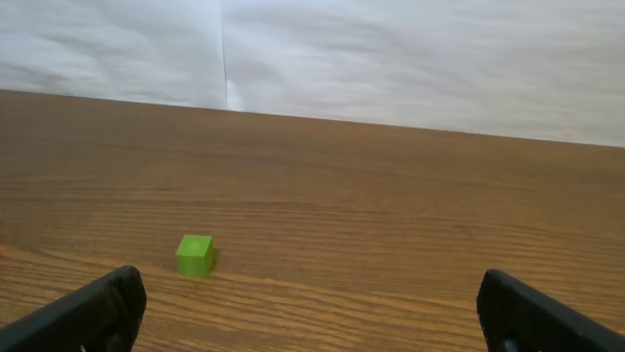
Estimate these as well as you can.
Operator: Let me know the depth of the spot at (353, 61).
(A) 0.59 m
(B) 0.30 m
Robot: (A) 0.59 m
Operator: What's the depth of the spot at (422, 239) in this frame?
(A) 0.19 m
(B) 0.37 m
Robot: (B) 0.37 m
Operator: Estimate the distance between the camera and the spot at (521, 148).
(A) 0.58 m
(B) 1.04 m
(C) 1.87 m
(D) 3.37 m
Robot: (A) 0.58 m
